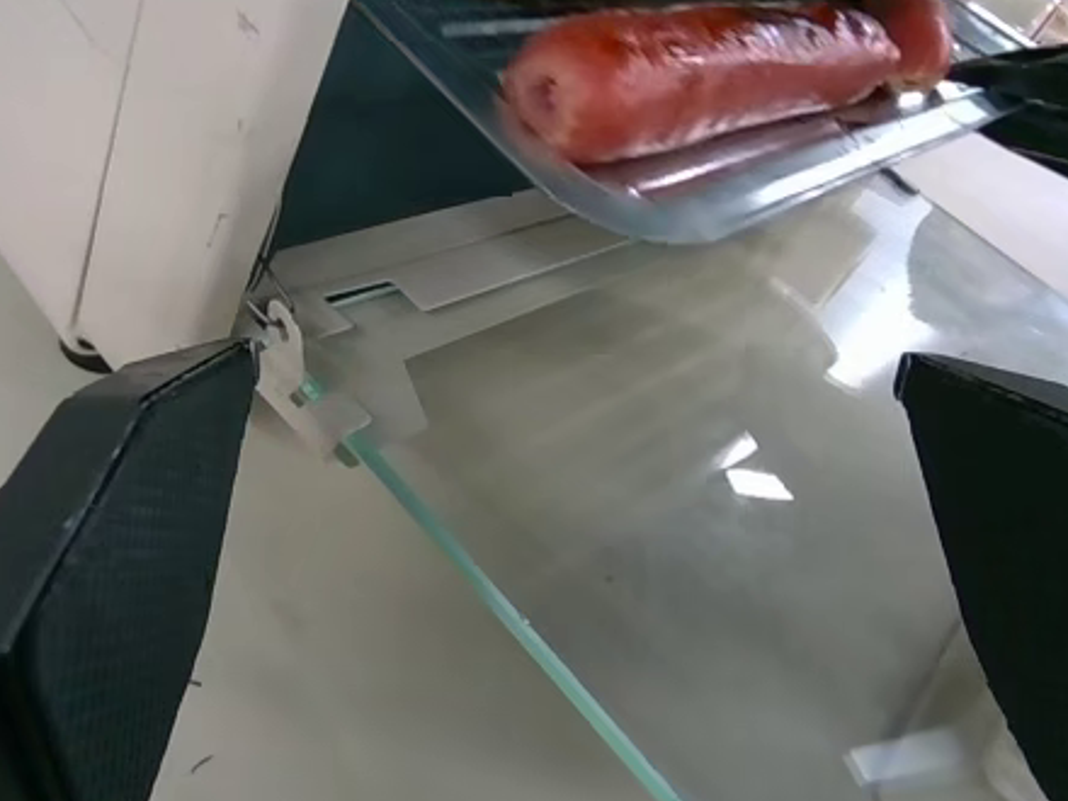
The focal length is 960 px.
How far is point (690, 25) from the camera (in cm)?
15.2
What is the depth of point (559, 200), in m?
0.13
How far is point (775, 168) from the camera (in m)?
0.16
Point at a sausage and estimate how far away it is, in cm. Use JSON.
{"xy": [617, 83], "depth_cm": 13.5}
